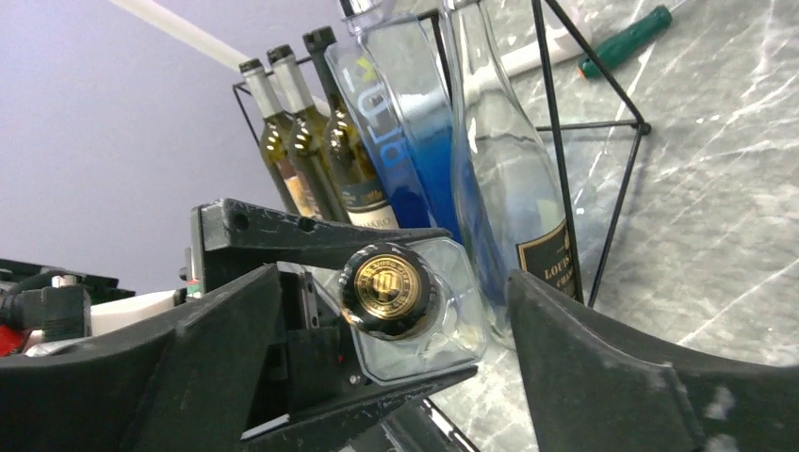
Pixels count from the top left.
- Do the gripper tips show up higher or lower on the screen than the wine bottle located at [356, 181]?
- lower
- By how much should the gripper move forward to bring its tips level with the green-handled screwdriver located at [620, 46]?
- 30.4 centimeters
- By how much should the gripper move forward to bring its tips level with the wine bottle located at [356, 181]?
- 22.1 centimeters
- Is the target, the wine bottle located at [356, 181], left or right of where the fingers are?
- left
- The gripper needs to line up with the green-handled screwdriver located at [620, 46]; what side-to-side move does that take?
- right 21.2 centimeters
